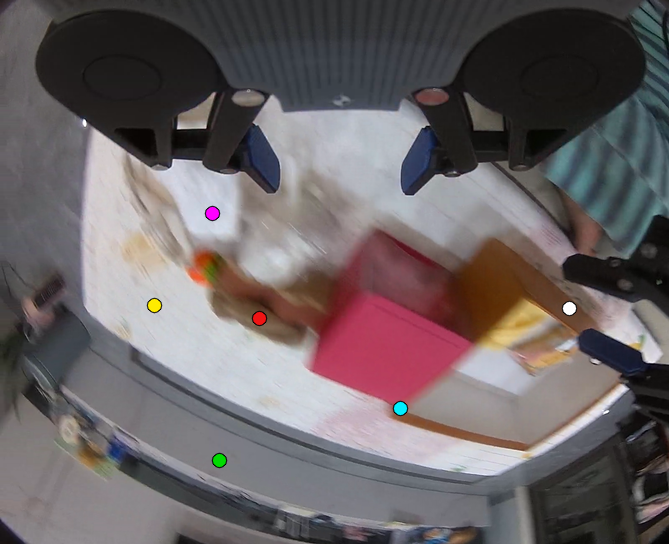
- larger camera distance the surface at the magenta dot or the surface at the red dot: the surface at the red dot
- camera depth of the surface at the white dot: 29.2 cm
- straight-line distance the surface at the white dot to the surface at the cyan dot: 23.4 cm
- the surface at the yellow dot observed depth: 43.3 cm
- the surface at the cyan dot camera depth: 32.8 cm
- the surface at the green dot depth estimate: 126.6 cm
